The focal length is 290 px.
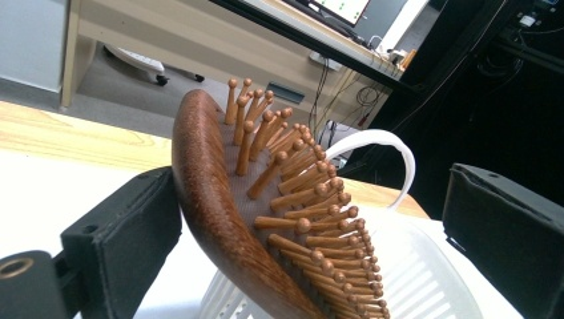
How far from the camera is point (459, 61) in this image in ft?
3.85

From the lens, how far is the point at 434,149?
4.716 feet

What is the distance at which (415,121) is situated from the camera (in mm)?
1303

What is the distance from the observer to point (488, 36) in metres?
1.14

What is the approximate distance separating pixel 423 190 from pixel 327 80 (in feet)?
2.41

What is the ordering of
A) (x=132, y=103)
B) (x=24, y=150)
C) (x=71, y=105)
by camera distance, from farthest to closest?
(x=132, y=103)
(x=71, y=105)
(x=24, y=150)

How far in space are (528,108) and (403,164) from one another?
1.750ft

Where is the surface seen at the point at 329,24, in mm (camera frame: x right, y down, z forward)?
(235, -685, 1457)

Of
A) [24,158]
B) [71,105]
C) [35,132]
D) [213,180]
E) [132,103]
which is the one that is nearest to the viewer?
[213,180]

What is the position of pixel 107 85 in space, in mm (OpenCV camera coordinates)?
(-882, -372, 1440)

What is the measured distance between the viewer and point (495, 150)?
1.20 metres

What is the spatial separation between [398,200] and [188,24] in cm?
119.0

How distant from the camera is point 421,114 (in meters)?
1.29

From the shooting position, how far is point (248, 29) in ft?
3.99

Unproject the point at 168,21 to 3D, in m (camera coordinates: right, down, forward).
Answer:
(-0.448, -0.539, 1.122)

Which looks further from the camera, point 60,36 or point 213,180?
point 60,36

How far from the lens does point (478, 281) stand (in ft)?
1.33

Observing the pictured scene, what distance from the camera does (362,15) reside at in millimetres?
1678

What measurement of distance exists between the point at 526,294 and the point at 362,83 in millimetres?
1576

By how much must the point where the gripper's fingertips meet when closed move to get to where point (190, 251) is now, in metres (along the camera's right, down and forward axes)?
(-0.083, 0.066, 0.117)

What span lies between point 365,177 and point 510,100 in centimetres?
68.2

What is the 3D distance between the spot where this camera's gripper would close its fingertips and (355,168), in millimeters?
1397

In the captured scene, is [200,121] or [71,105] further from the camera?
[71,105]

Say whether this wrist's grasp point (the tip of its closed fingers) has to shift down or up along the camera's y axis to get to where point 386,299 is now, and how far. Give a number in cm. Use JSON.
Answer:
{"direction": "down", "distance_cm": 10.6}

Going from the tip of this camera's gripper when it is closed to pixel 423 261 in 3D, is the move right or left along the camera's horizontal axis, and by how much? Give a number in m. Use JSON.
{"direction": "right", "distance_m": 0.097}

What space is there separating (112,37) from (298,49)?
766 mm

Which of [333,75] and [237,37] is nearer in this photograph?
[237,37]
